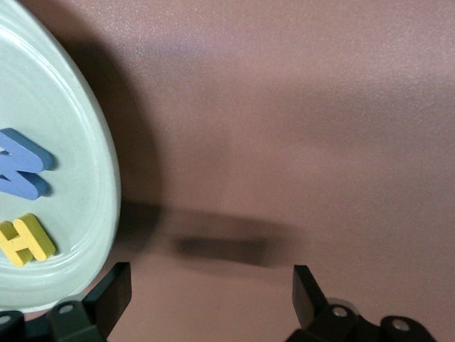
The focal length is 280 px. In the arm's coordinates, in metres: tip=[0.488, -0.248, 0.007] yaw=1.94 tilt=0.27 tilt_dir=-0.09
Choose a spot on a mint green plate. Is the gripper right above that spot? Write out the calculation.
Mint green plate: pixel (47, 102)
Going straight down, the gripper lands at: (216, 262)
Gap right in the image ≈ -0.088 m
Gap up in the image ≈ 0.103 m
Image right, in the arm's axes = (cos(yaw), sin(yaw)) = (cos(1.94), sin(1.94)) = (-0.361, 0.933)
Image up, in the arm's axes = (-sin(yaw), cos(yaw)) = (-0.933, -0.361)
Move = gap right · image right + gap up · image up = -0.088 · (-0.361, 0.933) + 0.103 · (-0.933, -0.361) = (-0.064, -0.119) m
Target = tip + move = (0.488, -0.248) + (-0.064, -0.119) = (0.424, -0.367) m
Distance to move = √((-0.064)² + (-0.119)²) = 0.135 m
Lined up (within 0.02 m)? 0.135 ≥ 0.02, so no
